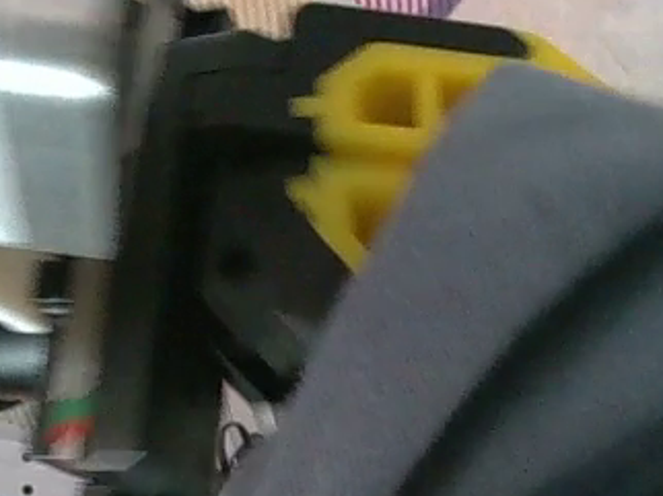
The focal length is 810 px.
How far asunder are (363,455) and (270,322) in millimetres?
47

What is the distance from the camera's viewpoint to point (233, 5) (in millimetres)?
646

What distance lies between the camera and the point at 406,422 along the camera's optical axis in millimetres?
73

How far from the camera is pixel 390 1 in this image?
0.691m

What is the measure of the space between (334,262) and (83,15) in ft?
0.192

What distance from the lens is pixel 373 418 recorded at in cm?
7.2

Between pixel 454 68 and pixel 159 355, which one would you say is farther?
pixel 454 68

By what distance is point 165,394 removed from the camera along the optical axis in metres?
0.113

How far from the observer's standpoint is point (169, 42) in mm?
135

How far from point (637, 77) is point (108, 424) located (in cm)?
43.1

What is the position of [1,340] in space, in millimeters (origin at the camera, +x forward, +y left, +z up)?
(134, 58, -16)

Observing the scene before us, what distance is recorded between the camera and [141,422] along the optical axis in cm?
10.7

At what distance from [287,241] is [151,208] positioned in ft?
0.068

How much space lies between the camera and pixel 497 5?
60.5 cm

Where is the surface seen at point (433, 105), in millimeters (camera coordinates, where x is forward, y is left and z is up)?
(132, -15, 22)

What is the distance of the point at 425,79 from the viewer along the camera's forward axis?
0.132 meters

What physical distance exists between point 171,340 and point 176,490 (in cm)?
2.4

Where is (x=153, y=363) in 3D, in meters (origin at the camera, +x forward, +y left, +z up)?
(0.111, 0.025, -0.016)

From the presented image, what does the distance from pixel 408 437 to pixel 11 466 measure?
1.308 feet
